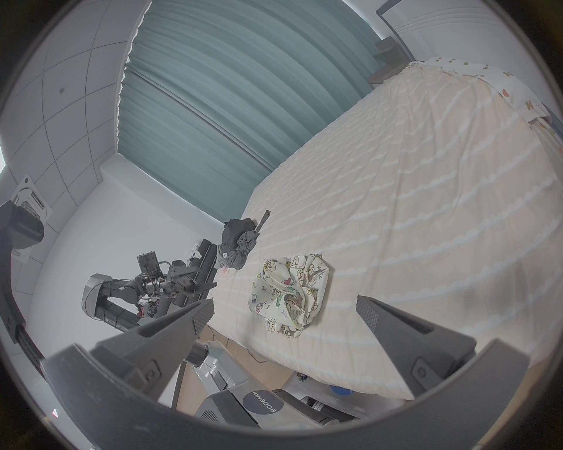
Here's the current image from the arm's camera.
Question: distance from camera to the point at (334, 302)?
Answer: 0.323 m

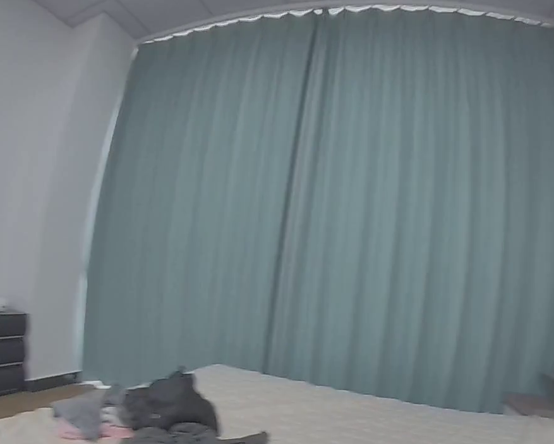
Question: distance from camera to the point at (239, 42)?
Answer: 2.477 m

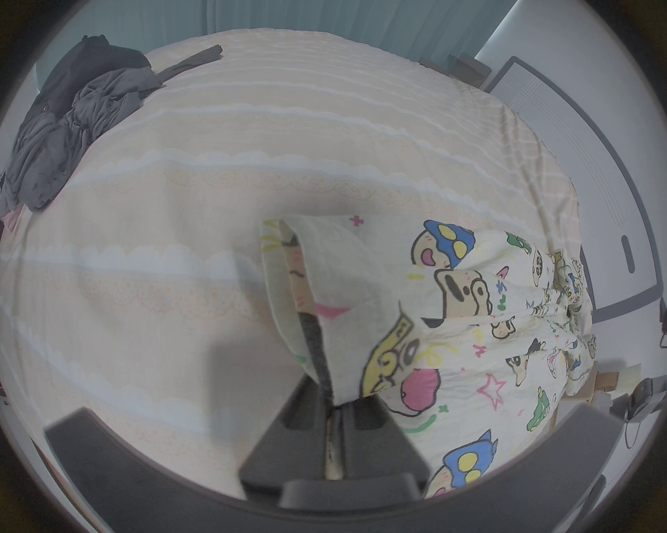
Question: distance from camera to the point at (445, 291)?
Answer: 0.081 m

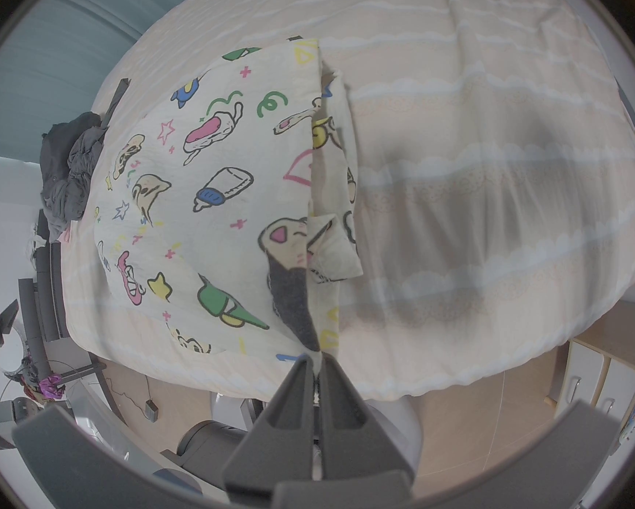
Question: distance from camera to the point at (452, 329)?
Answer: 0.108 m

